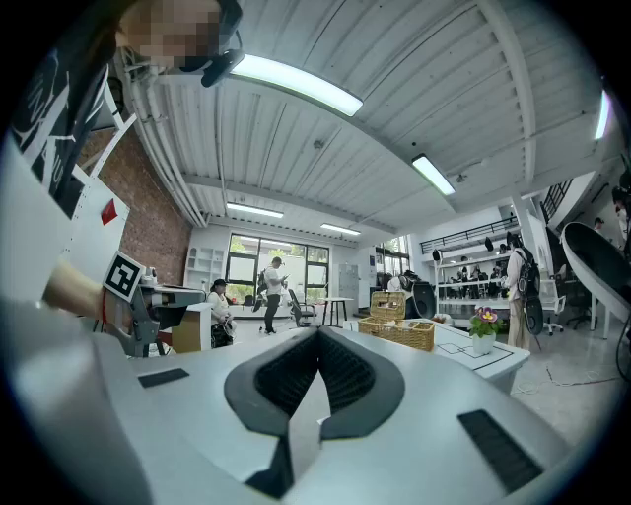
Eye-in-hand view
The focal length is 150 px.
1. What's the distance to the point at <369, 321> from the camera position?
About 70 cm
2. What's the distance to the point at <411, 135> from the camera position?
About 151 cm
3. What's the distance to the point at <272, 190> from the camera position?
About 296 cm
